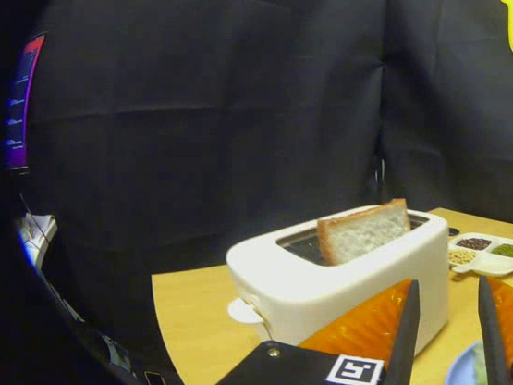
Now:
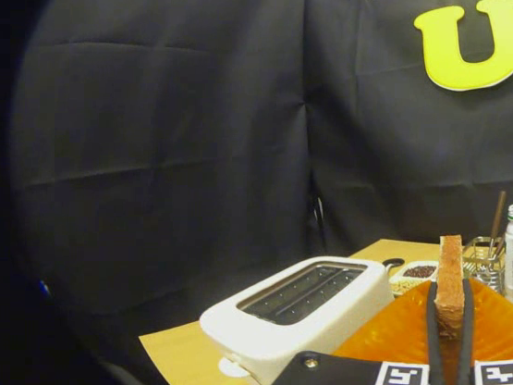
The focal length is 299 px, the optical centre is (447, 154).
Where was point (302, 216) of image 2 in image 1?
[363, 174]
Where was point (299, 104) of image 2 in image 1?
[376, 64]
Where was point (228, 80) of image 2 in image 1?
[306, 34]
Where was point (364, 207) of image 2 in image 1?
[427, 173]
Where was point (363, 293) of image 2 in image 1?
[419, 245]
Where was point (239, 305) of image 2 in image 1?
[280, 242]
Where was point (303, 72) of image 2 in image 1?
[384, 36]
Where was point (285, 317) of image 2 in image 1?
[328, 259]
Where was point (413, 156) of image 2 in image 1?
[488, 128]
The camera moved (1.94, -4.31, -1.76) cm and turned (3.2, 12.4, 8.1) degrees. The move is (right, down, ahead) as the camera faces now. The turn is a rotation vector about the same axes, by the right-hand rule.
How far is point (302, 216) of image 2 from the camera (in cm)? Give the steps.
Match in image 1: (363, 174)
Lens distortion: too large to triangulate
Estimated depth ~ 87.1 cm
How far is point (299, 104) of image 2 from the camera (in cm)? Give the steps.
Match in image 1: (376, 64)
Lens distortion: too large to triangulate
Estimated depth ~ 89.0 cm
